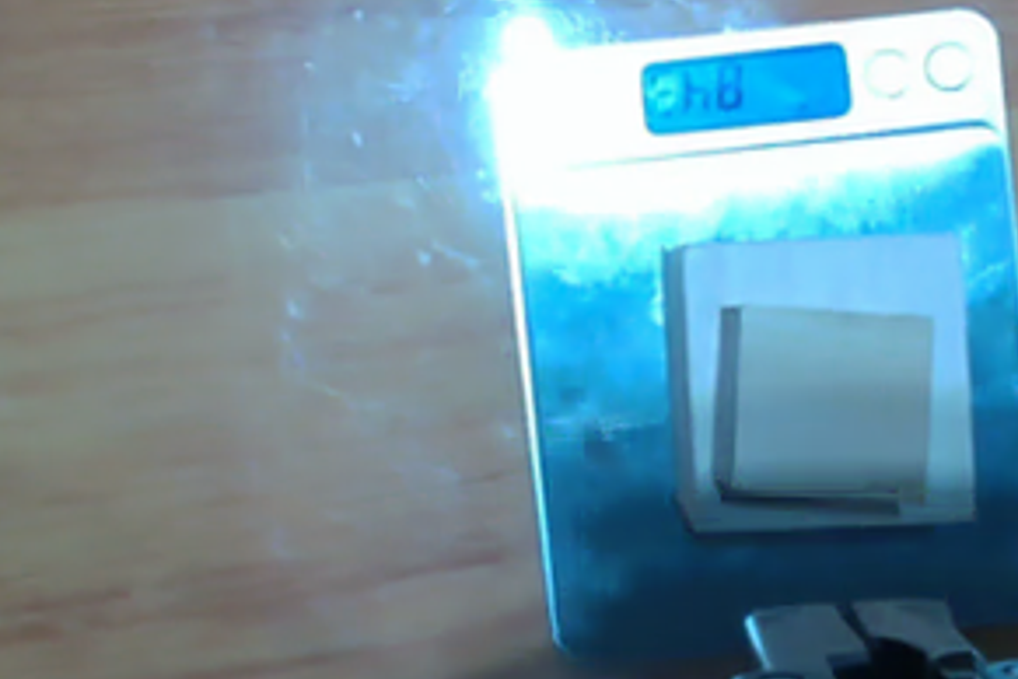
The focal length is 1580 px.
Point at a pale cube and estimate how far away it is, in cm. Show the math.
Location: (823, 376)
Endpoints: (720, 399), (930, 412)
Span in the image = sqrt((930 - 720)**2 + (412 - 399)**2) = 210 px
Real span ~ 3.3 cm
Depth = focal length * real span / span in the image = 1580 * 3.3 / 210 = 24.8 cm
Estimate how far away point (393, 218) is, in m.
0.338
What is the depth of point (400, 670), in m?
0.338
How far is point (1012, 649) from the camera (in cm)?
33.8
